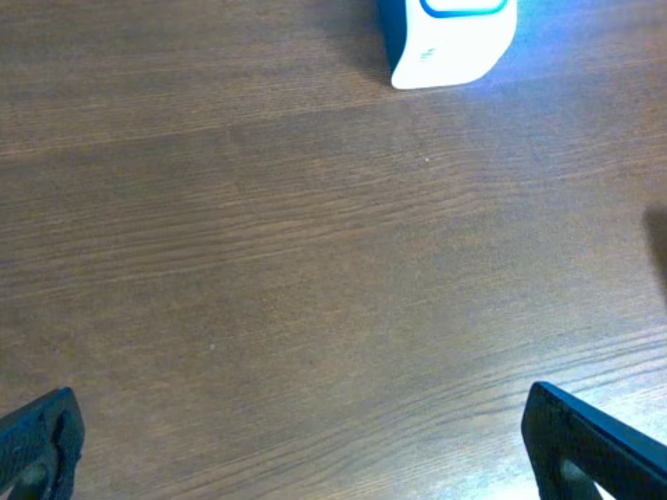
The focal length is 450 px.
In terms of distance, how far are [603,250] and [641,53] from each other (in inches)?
8.16

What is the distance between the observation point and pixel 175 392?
0.313m

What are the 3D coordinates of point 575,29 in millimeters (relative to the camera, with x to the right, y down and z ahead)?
(231, -211, 443)

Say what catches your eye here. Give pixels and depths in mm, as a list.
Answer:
- scanner (450, 35): 335 mm

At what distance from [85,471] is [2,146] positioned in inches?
9.23

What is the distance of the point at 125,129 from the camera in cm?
32.8

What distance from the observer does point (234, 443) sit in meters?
0.317

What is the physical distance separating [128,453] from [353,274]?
0.674ft

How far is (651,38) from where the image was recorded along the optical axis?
0.464 meters

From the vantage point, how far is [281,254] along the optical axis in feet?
1.129

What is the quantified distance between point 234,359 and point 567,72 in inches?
15.60

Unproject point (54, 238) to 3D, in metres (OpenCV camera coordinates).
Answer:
(-0.198, -0.008, 0.306)

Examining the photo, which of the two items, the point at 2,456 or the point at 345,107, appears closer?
the point at 2,456

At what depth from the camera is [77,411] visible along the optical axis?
0.301 ft

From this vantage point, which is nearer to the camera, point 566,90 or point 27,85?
point 27,85

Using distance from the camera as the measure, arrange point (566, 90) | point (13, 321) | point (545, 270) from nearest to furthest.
1. point (13, 321)
2. point (545, 270)
3. point (566, 90)

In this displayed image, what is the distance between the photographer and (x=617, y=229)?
0.423 metres

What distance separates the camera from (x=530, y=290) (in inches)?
15.43
